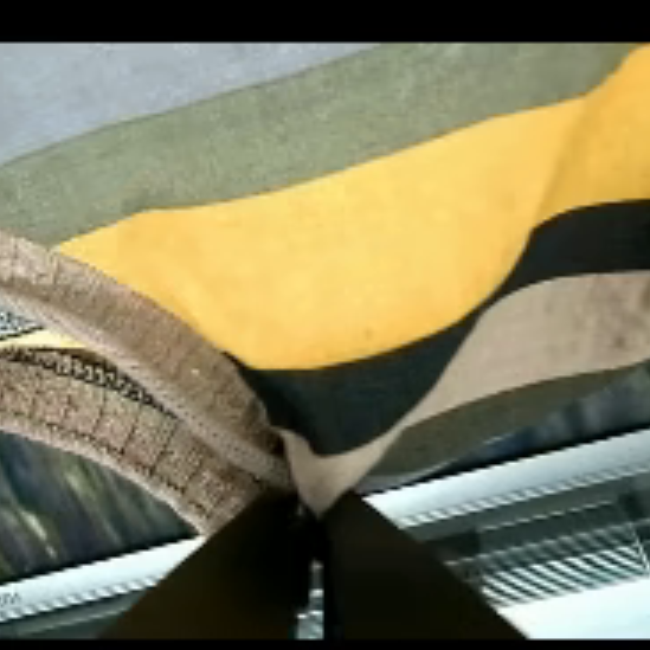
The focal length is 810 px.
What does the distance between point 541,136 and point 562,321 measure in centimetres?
4.1

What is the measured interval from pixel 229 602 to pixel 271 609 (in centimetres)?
1.2

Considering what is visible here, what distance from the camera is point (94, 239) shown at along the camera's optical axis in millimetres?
190

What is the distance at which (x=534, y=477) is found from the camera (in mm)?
215

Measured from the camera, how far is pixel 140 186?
0.189 meters

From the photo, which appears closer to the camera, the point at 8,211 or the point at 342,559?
the point at 342,559

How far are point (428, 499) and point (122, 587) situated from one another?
0.093 metres

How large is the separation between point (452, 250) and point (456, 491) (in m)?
0.068

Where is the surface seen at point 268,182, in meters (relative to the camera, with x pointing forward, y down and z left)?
(0.187, -0.032, 0.013)

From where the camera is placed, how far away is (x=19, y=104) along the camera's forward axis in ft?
0.608

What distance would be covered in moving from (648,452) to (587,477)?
16mm

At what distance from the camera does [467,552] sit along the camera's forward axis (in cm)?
22.3

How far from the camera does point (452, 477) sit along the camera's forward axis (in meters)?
0.215

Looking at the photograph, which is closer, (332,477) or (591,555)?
(332,477)

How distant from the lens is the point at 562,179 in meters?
0.185

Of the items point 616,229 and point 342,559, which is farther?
point 616,229

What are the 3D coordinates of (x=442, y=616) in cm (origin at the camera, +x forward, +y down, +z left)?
(10.1, 3.7, -1.5)

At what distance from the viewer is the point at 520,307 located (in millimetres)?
189

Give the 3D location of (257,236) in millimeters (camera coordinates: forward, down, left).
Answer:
(188, -20, 15)

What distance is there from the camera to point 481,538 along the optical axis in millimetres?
222
